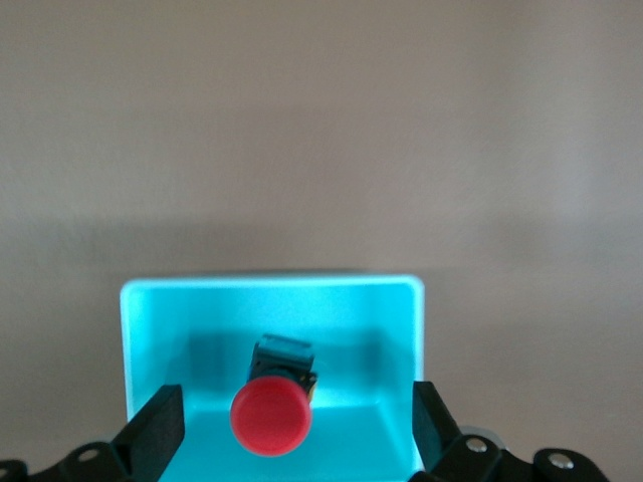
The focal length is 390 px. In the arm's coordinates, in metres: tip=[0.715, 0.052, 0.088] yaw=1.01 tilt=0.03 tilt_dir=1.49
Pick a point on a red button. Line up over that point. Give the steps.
Red button: at (270, 417)
Where the gripper would land: (305, 330)
Offset right in the image ≈ -0.014 m
Offset up in the image ≈ -0.017 m
Image right, in the arm's axes = (cos(yaw), sin(yaw)) = (cos(1.01), sin(1.01)) = (0.532, 0.847)
Image up, in the arm's axes = (-sin(yaw), cos(yaw)) = (-0.847, 0.532)
Move = offset right · image right + offset up · image up = -0.014 · (0.532, 0.847) + (-0.017) · (-0.847, 0.532) = (0.007, -0.021) m
New position = tip + move = (0.715, 0.052) + (0.007, -0.021) = (0.722, 0.031) m
Distance to move = √(0.007² + (-0.021)²) = 0.022 m
Lined up before the move (within 0.02 m)? 0.022 ≥ 0.02, so no
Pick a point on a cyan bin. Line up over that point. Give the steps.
Cyan bin: at (272, 301)
Where the gripper would land: (305, 330)
Offset right in the image ≈ -0.019 m
Offset up in the image ≈ 0.020 m
Image right, in the arm's axes = (cos(yaw), sin(yaw)) = (cos(1.01), sin(1.01)) = (0.532, 0.847)
Image up, in the arm's axes = (-sin(yaw), cos(yaw)) = (-0.847, 0.532)
Move = offset right · image right + offset up · image up = -0.019 · (0.532, 0.847) + 0.020 · (-0.847, 0.532) = (-0.027, -0.005) m
New position = tip + move = (0.715, 0.052) + (-0.027, -0.005) = (0.688, 0.047) m
Distance to move = √((-0.027)² + (-0.005)²) = 0.027 m
Lined up before the move (within 0.02 m)? 0.027 ≥ 0.02, so no
